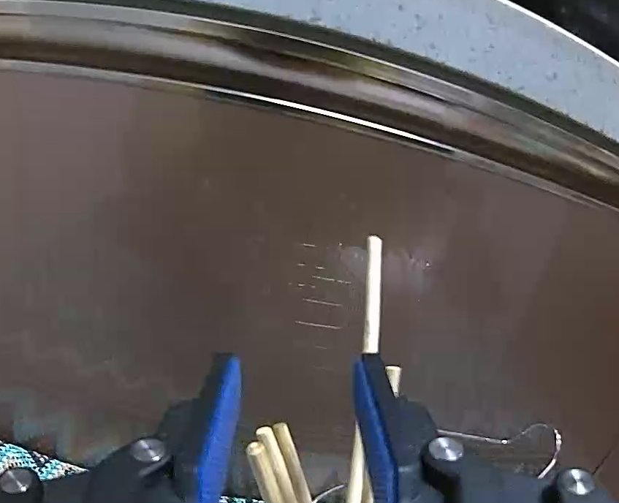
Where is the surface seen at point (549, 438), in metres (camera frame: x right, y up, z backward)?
(0.203, -0.158, -0.317)

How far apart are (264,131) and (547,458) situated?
0.360 meters

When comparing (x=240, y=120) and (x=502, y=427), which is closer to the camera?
(x=240, y=120)

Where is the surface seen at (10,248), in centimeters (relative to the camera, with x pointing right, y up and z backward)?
(-16.1, 0.1, -20.5)

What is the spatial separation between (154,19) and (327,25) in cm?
7.6

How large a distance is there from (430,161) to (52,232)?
0.636 feet

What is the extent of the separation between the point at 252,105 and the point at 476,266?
0.146 metres

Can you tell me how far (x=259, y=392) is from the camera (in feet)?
0.839

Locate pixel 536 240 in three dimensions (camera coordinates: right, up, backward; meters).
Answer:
(0.131, 0.006, -0.235)

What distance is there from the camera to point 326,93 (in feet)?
0.630

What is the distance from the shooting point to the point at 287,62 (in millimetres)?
185

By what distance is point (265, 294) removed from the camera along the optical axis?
23.0 centimetres

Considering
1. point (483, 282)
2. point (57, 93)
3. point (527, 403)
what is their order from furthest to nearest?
point (527, 403), point (483, 282), point (57, 93)

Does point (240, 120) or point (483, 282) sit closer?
point (240, 120)

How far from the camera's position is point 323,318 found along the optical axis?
240 millimetres

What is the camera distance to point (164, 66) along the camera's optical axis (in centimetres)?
18.0

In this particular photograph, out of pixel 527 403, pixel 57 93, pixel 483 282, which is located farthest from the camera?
pixel 527 403

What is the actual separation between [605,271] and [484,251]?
4.07 inches

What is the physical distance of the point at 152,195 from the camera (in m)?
0.203

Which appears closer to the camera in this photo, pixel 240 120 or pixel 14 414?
pixel 240 120

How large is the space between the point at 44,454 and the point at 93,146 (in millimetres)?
228

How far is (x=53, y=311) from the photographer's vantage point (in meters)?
0.222

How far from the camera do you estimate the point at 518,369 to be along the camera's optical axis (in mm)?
275
